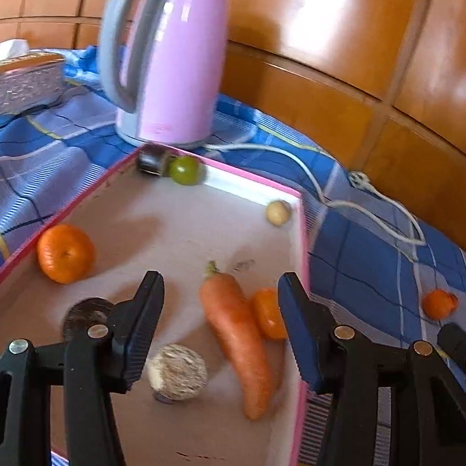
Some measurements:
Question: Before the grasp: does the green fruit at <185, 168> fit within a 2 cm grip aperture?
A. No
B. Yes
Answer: A

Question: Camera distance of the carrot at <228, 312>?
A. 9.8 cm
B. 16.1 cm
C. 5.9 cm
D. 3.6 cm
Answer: B

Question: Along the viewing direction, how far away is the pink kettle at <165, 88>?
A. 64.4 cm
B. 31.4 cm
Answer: B

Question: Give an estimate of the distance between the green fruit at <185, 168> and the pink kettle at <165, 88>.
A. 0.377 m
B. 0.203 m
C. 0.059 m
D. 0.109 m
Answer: D

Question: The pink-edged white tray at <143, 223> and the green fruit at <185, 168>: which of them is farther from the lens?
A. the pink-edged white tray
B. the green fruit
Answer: B

